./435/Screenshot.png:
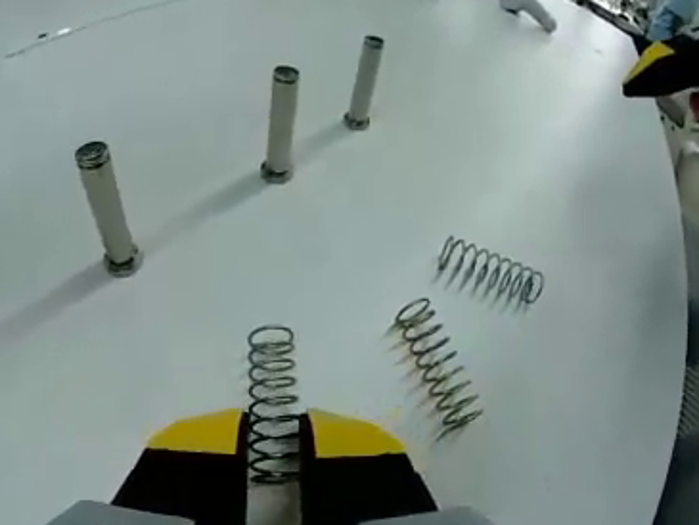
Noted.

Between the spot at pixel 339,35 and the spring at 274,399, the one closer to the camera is the spring at 274,399.
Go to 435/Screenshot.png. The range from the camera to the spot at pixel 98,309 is 5.3 in.
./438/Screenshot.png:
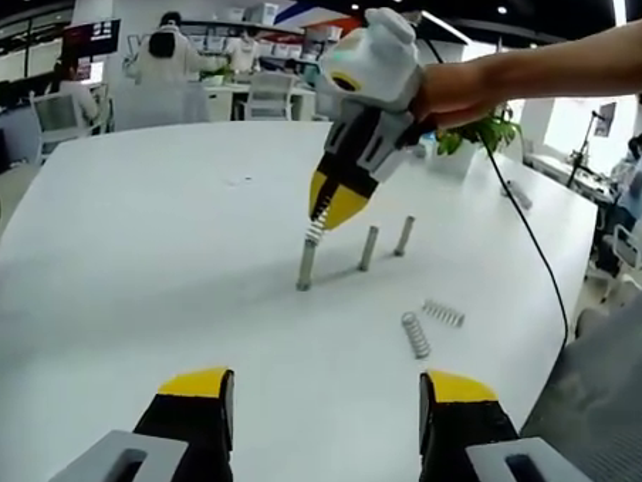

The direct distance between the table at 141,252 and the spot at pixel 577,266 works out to 32.0 in.
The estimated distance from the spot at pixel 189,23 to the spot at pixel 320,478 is 230.9 in.
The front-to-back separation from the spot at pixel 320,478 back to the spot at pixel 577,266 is 13.0 in.
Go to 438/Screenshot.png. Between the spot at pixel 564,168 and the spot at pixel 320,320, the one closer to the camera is the spot at pixel 320,320.
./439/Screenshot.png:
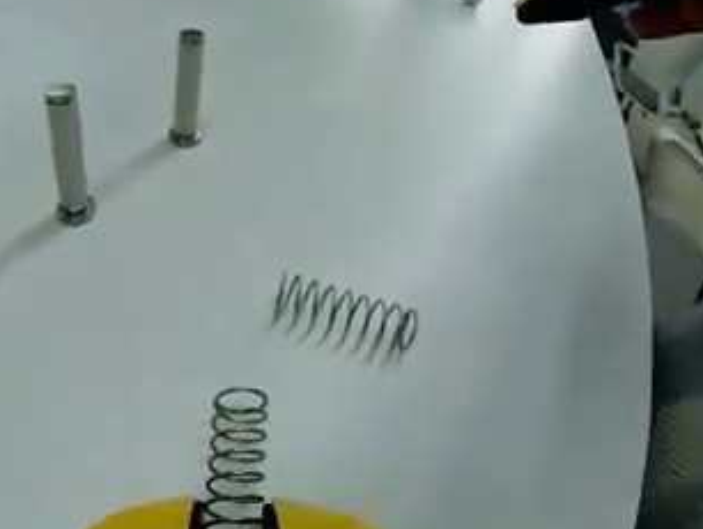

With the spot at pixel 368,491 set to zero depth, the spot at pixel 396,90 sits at 7.9 in.
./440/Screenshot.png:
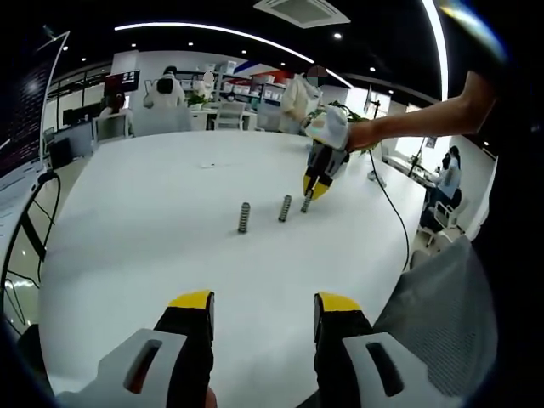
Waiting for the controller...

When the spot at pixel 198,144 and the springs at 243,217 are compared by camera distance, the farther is the spot at pixel 198,144.
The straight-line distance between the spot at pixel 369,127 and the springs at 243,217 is 12.0 in.
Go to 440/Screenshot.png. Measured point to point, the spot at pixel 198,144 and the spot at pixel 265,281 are 27.7 in apart.
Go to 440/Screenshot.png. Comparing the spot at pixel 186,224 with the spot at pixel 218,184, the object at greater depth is the spot at pixel 218,184.
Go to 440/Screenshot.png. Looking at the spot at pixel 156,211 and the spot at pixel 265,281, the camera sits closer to the spot at pixel 265,281.
